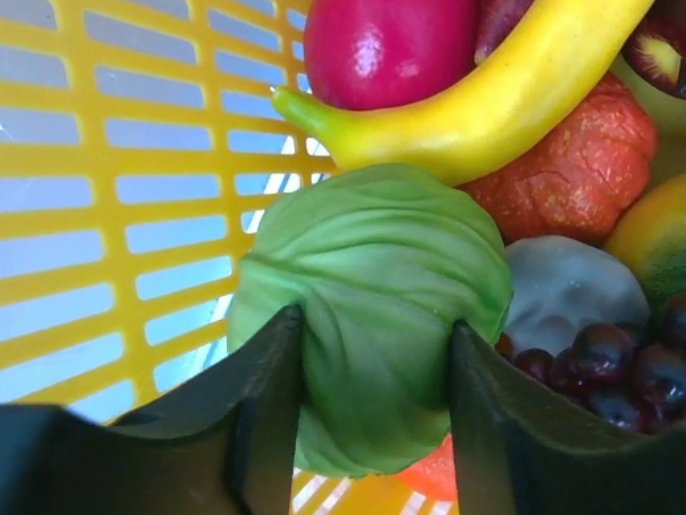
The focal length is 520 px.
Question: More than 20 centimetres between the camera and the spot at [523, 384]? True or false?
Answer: false

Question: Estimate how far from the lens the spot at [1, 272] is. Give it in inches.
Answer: About 5.3 inches from the camera.

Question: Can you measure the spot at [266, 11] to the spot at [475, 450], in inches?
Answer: ~7.4 inches

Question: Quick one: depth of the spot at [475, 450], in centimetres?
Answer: Depth: 10.2 centimetres.

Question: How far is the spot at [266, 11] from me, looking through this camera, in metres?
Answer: Around 0.214 metres.

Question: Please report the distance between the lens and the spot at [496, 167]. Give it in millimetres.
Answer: About 184 millimetres from the camera.

